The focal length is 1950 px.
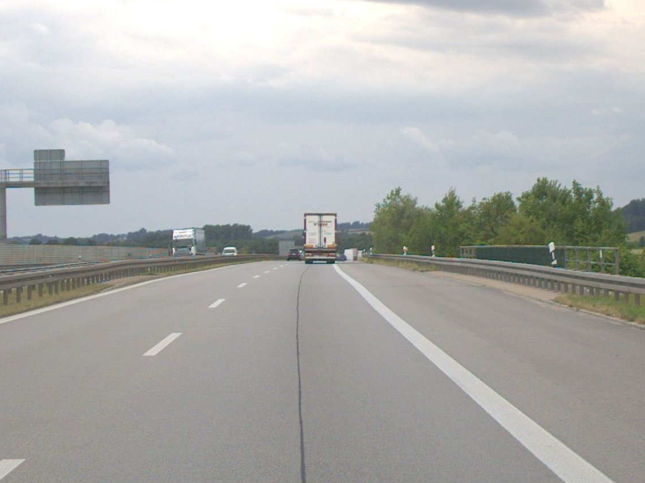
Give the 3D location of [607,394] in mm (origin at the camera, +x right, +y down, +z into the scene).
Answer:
(2766, 1480, 19007)

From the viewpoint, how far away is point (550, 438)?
14.9 metres

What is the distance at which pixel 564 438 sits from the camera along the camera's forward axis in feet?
49.0

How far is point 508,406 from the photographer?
17703 millimetres

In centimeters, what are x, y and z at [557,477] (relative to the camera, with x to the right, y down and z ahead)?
(151, 150, 1251)

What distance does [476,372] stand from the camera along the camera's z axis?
71.4 feet

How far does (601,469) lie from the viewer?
1293 centimetres

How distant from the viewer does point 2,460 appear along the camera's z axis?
527 inches

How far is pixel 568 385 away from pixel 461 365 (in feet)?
9.81

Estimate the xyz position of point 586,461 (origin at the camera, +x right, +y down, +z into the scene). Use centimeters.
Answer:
(182, 151, 1344)

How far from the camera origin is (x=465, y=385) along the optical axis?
19849 mm

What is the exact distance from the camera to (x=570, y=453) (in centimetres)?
1382

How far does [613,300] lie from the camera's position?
129 feet
